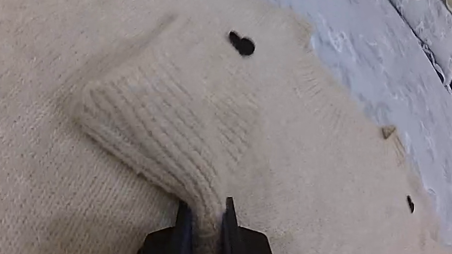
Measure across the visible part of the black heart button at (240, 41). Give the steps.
Physical size ~ 1.9 cm
Opposite edges: (232, 31), (251, 54)
Size in the image = sqrt((251 - 232)**2 + (54 - 31)**2) = 30 px
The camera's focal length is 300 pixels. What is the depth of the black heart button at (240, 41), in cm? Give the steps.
Distance from the camera = focal length * physical size / size in the image = 300 * 1.9 / 30 = 19.0 cm
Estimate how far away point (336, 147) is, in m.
0.20
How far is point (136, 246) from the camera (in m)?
0.10
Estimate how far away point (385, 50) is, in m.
0.47
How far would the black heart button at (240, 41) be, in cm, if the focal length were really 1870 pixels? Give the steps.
Distance from the camera = focal length * physical size / size in the image = 1870 * 1.9 / 30 = 118.4 cm
